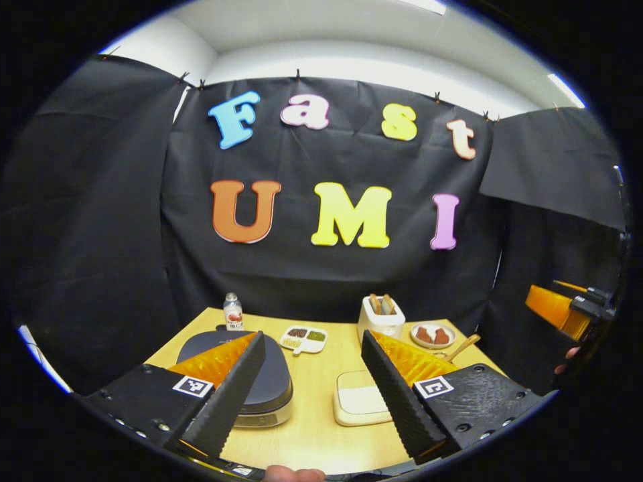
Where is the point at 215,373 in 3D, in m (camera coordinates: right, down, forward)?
(-0.053, 0.075, 0.077)

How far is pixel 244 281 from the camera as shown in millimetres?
853

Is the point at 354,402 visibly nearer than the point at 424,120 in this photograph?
Yes

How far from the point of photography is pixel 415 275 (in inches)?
35.56

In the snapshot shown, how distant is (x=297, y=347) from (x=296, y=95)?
1175 millimetres

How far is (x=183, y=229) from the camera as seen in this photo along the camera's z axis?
0.79 m

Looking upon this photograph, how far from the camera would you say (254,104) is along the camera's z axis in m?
0.77

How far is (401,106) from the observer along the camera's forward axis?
0.80m

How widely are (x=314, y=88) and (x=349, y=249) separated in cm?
89.3

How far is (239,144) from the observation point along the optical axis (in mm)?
798

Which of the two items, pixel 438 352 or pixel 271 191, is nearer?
pixel 438 352

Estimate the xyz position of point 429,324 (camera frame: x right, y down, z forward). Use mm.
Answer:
(459, 400, 760)

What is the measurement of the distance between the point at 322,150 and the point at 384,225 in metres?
0.45

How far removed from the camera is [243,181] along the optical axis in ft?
2.70

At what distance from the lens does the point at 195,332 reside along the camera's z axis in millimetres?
600

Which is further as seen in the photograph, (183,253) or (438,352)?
(183,253)

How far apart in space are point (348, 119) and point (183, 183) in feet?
2.62

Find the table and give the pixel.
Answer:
[308, 434]
